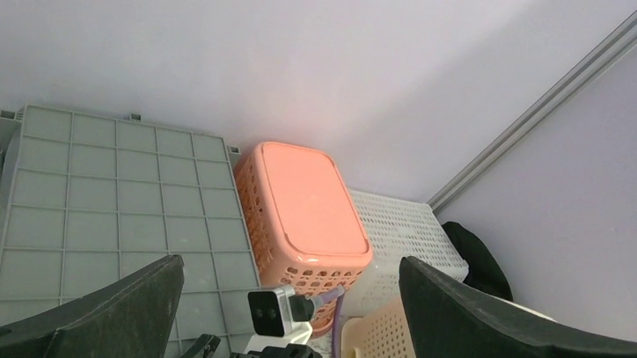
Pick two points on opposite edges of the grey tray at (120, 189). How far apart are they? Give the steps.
Physical size ≈ 25.5 cm
Edge pixels: (4, 223), (255, 271)
Apparent size = sqrt((255 - 4)^2 + (271 - 223)^2) = 256 px
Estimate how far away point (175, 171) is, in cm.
49.1
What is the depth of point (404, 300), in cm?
14.3
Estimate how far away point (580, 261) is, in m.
0.681
